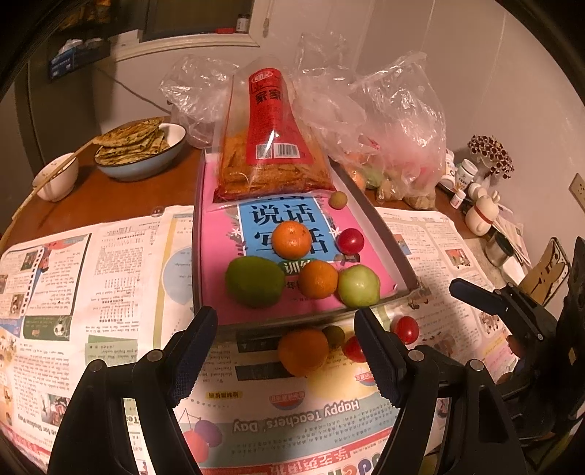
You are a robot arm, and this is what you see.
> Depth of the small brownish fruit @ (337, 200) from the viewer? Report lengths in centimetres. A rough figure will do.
31 cm
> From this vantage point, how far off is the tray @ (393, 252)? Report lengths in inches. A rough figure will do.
10 in
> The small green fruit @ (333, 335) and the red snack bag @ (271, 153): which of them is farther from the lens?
the red snack bag
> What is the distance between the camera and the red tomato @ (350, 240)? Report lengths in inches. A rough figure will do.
10 in
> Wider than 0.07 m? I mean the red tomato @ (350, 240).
nope
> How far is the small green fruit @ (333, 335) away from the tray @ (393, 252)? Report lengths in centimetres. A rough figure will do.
14 cm
